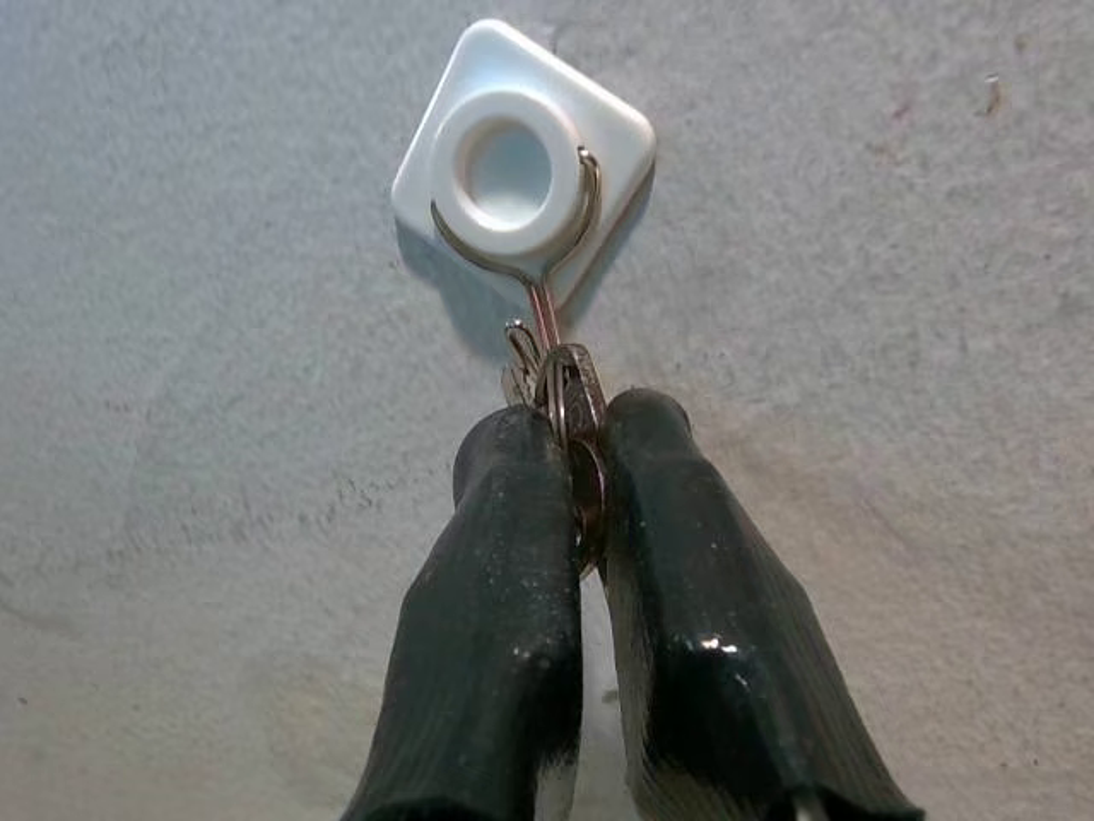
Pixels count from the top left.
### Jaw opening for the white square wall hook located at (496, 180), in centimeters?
About 4.1 cm.

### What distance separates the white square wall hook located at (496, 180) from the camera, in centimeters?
About 12.5 cm.

